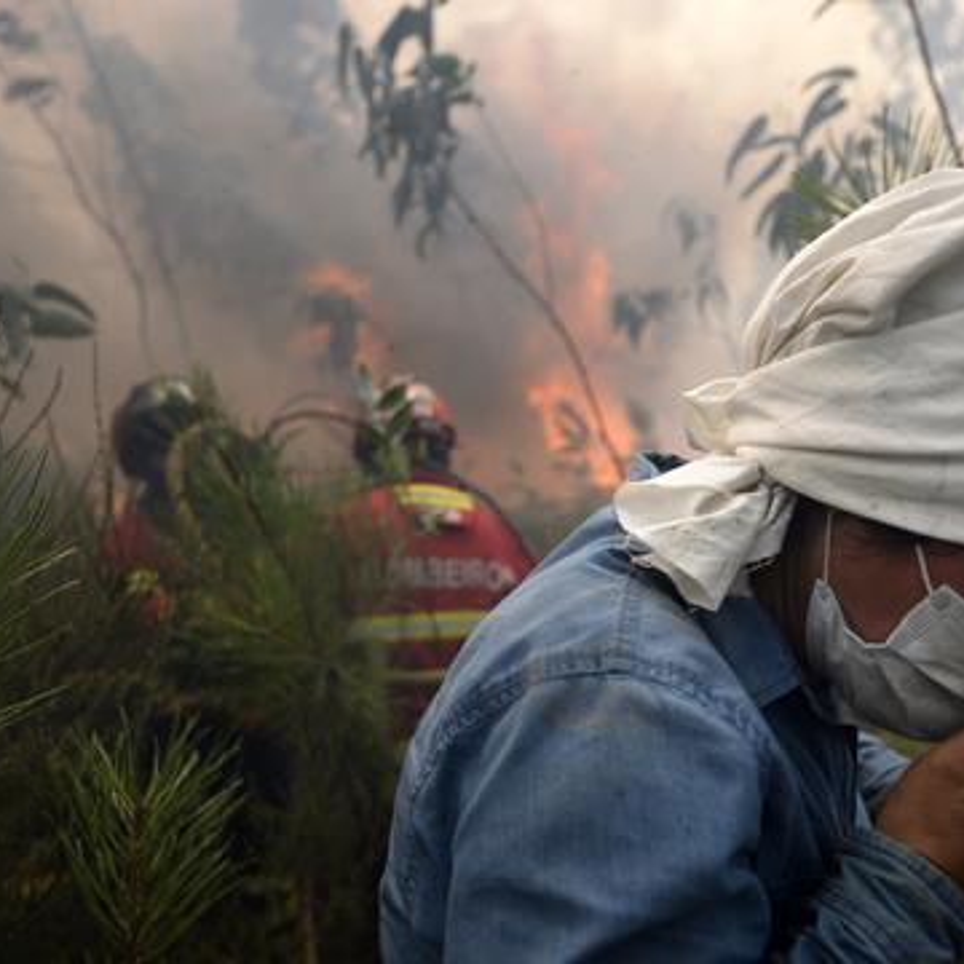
* **measured distance the denim shirt collar at (x=737, y=622) to the white face mask at (x=917, y=662):** 0.079 m
* **est. distance point (x=868, y=443) to point (x=831, y=472):** 0.022 m
* **estimated depth of the denim shirt collar:** 0.557 m
* **measured depth of point (x=831, y=472):** 0.542 m
* **3D distance between point (x=710, y=542) and point (x=828, y=403):** 0.080 m
